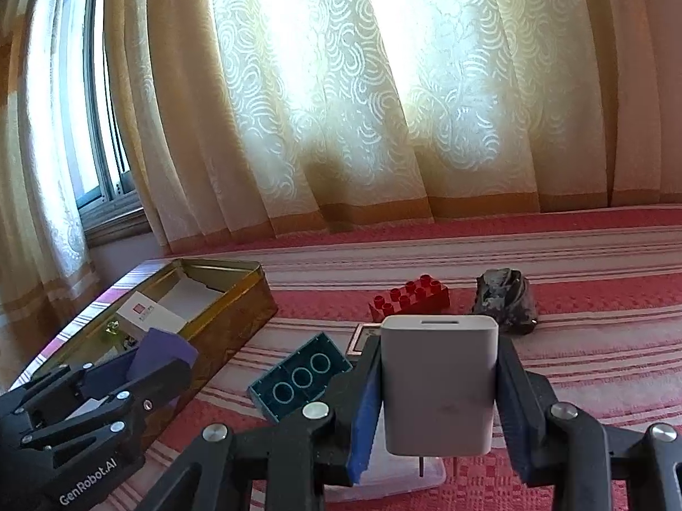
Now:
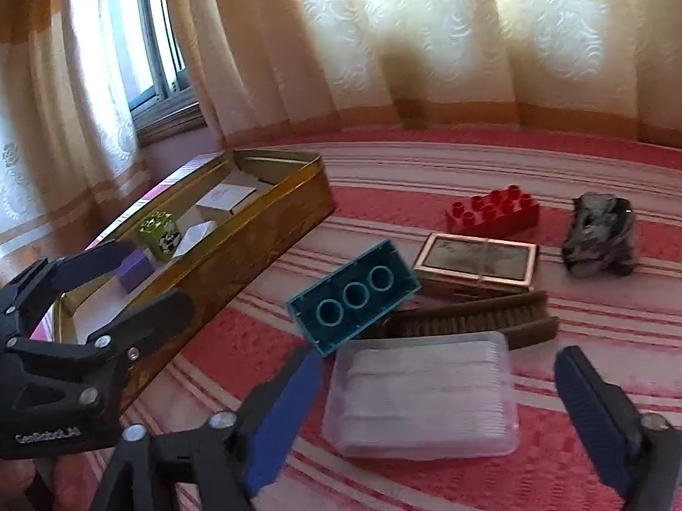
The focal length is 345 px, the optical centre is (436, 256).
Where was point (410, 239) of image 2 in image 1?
[342, 331]
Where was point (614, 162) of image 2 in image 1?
[518, 236]
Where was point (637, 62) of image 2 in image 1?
[531, 141]
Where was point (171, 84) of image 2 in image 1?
[115, 185]
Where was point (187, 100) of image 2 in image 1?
[131, 204]
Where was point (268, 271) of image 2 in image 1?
[226, 368]
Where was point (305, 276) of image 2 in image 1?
[258, 370]
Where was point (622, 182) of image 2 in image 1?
[525, 253]
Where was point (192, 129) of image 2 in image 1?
[137, 234]
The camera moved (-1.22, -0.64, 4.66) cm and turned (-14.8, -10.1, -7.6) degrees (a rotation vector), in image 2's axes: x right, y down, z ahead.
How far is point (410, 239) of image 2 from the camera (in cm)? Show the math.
Same point in image 1: (342, 331)
Lens distortion: small
Without the rotation = (342, 331) rotated by (14.8, 10.1, 7.6) degrees = (403, 231)
Disparity in y = 231 − 239 = -8 px, too small to triangulate
Estimated depth ≈ 25.6 cm
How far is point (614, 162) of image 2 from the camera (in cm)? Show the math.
Same point in image 1: (518, 236)
Lens distortion: too large to triangulate
Estimated depth ≈ 32.3 cm
